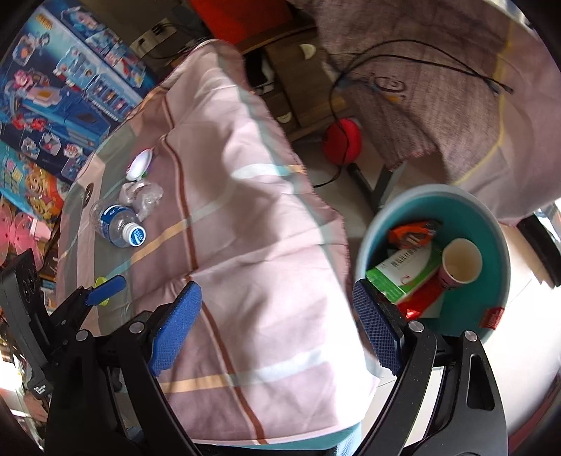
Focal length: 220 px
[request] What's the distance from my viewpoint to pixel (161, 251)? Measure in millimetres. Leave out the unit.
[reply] 265
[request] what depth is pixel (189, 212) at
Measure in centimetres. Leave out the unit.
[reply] 26.4
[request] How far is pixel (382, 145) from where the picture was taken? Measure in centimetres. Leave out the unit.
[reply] 29.2
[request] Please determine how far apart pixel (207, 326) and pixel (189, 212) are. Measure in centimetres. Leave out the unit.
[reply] 14.4
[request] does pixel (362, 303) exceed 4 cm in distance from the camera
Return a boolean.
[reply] True
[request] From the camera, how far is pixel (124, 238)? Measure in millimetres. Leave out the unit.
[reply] 249
